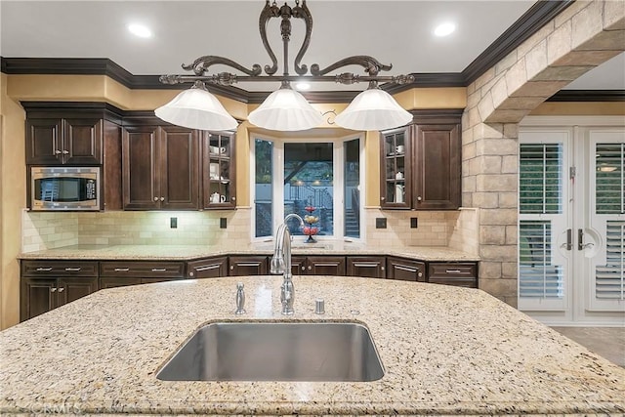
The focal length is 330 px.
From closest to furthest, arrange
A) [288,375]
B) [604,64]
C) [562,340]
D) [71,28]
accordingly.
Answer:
1. [562,340]
2. [288,375]
3. [71,28]
4. [604,64]

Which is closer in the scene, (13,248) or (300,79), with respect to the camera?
(300,79)

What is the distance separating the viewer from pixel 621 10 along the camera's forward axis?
5.56ft

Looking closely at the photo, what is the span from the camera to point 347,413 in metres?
0.76

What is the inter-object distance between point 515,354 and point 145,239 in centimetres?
386

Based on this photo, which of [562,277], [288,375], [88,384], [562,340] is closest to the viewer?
[88,384]

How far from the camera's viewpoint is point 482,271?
10.2ft

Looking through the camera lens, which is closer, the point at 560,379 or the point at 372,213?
the point at 560,379

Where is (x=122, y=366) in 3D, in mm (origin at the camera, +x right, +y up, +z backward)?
(-550, -458, -943)

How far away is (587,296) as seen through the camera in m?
3.81

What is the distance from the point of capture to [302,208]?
4285 mm

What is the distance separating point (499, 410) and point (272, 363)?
0.86m

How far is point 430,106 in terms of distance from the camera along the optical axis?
339cm

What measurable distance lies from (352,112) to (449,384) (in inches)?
44.3

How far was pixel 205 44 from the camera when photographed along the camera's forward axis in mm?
2736

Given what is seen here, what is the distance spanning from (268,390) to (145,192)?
3242mm

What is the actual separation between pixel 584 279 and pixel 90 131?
223 inches

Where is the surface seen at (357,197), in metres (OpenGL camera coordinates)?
(0.57, 0.14, -4.12)

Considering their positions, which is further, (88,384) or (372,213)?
(372,213)

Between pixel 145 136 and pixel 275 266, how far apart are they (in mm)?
2899

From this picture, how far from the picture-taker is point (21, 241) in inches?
127

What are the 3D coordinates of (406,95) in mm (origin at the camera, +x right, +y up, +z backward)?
(1005, 1209, -3475)

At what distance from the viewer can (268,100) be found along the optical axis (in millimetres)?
1434
